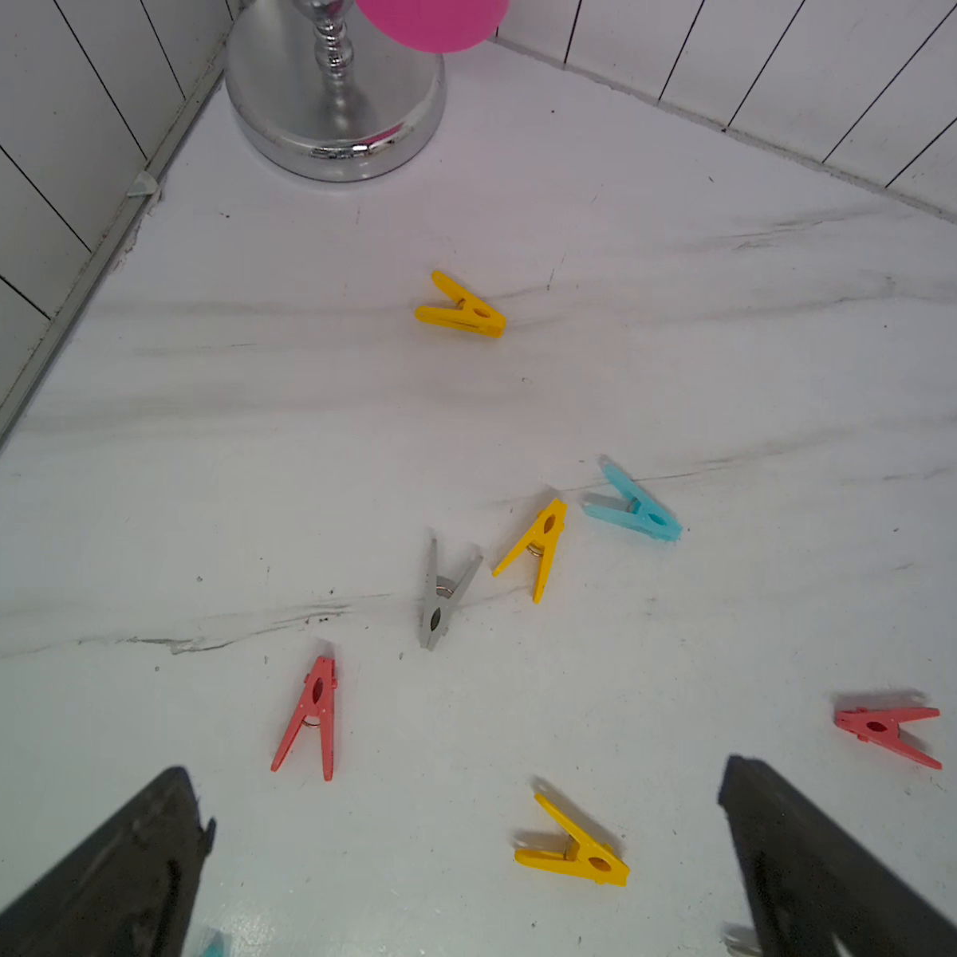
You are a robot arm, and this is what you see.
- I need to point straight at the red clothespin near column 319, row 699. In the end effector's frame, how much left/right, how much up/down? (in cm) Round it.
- left 6 centimeters and down 13 centimeters
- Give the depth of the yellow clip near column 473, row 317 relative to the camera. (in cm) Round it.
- 33 centimeters
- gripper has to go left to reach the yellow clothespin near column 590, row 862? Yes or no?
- no
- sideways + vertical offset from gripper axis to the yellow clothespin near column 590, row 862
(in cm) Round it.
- right 7 centimeters and down 19 centimeters
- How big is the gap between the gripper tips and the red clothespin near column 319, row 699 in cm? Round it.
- 20 centimeters
